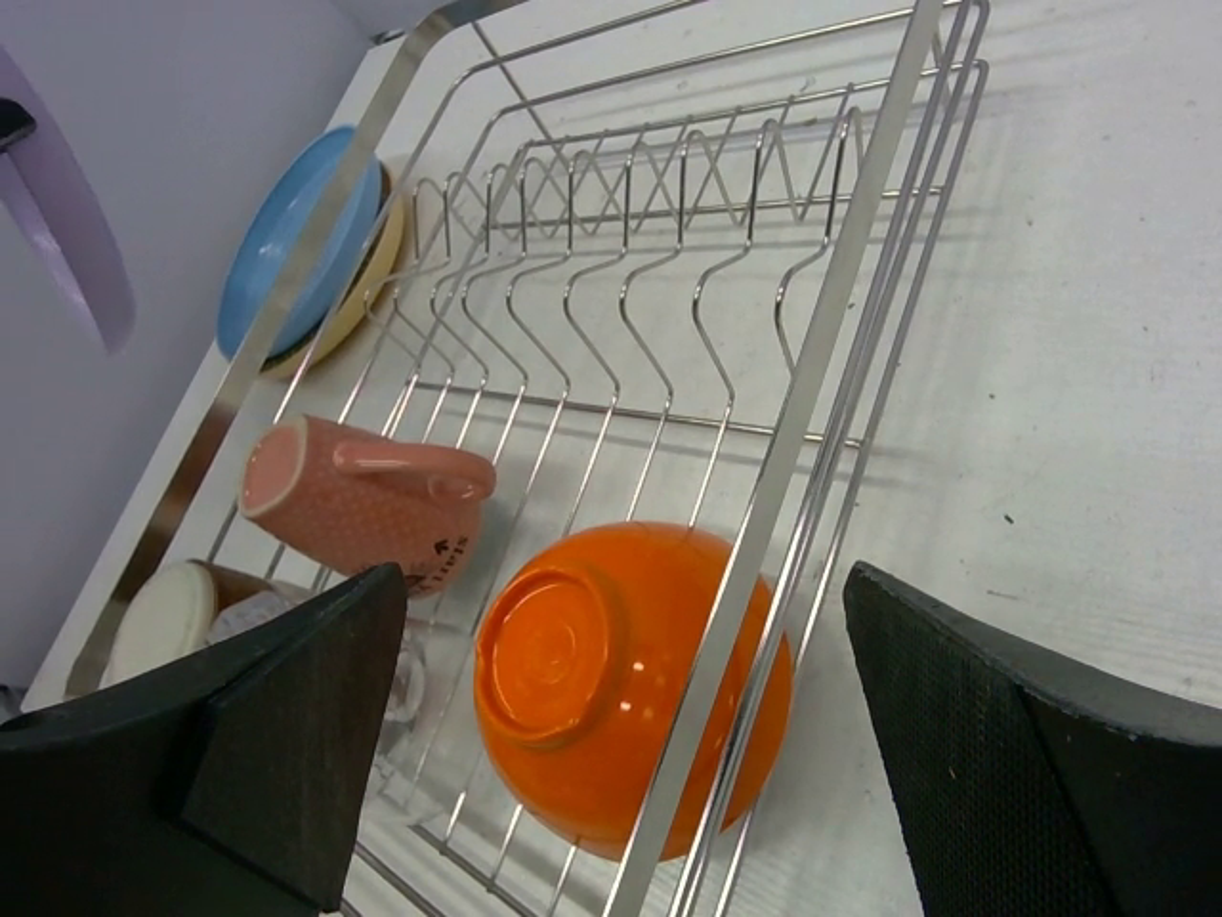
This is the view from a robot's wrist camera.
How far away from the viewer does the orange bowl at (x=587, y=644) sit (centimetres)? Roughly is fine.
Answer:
22 cm.
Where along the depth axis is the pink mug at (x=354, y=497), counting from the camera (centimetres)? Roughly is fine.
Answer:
30 cm.
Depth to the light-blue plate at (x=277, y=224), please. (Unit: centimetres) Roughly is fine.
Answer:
61 cm.
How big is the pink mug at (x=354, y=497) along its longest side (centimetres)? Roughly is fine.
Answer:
10 cm.
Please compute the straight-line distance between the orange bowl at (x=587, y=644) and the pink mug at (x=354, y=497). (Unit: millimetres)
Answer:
132 mm.
